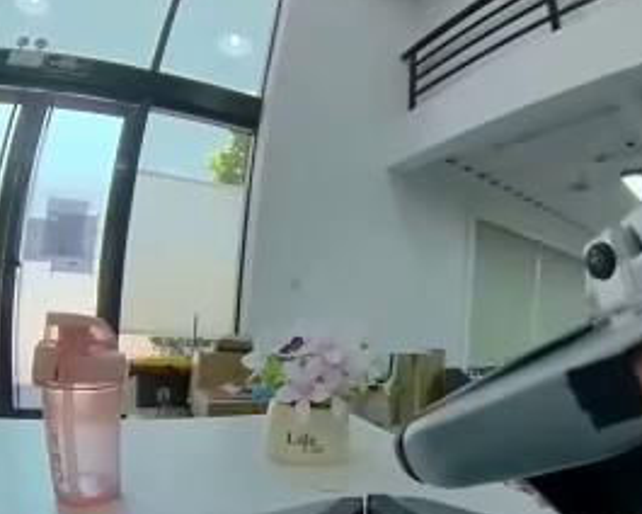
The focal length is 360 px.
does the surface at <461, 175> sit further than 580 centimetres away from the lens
no
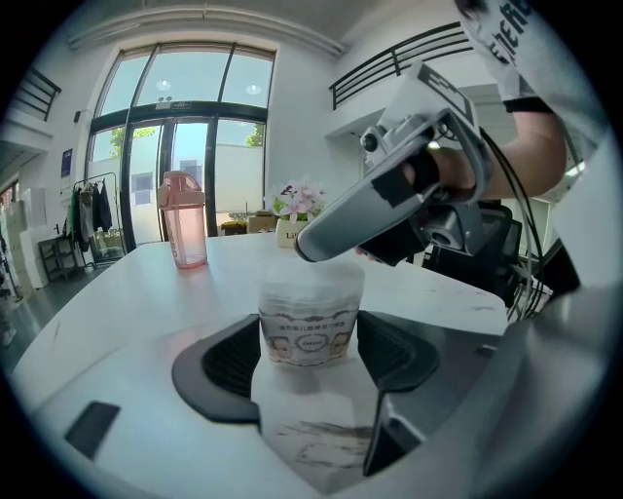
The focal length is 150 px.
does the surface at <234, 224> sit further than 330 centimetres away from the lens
no
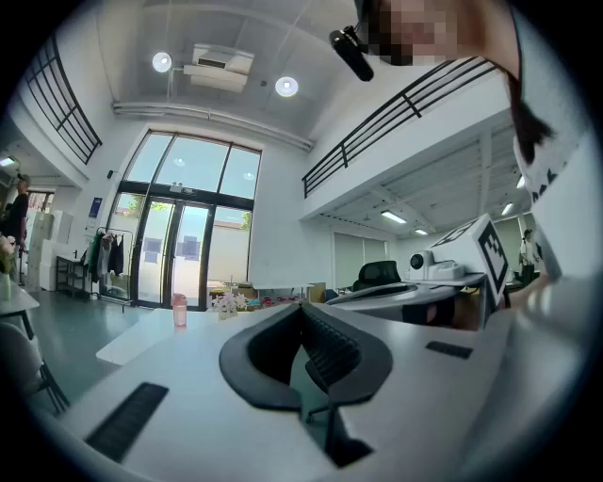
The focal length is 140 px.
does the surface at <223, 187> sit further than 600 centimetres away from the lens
no
